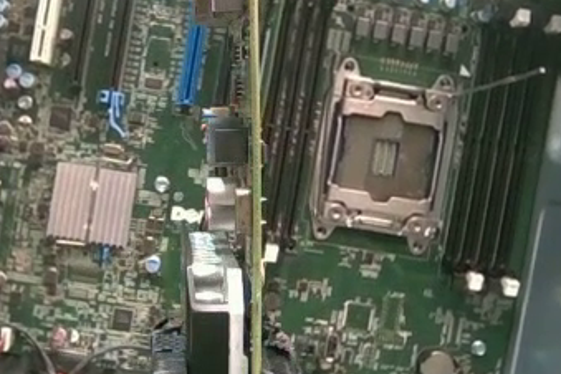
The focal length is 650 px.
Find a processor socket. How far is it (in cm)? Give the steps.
Location: (389, 134)
Opposite edges: (372, 231), (396, 84)
Size in the image = √((396 − 372)² + (231 − 84)²) = 149 px
Real size ≈ 8.4 cm
Depth = focal length × real size ÷ size in the image = 650 × 8.4 ÷ 149 = 36.6 cm
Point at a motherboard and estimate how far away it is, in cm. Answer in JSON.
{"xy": [414, 45], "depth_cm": 36.5}
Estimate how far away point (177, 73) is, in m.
0.365
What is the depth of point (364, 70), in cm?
36.7
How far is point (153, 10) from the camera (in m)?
0.363
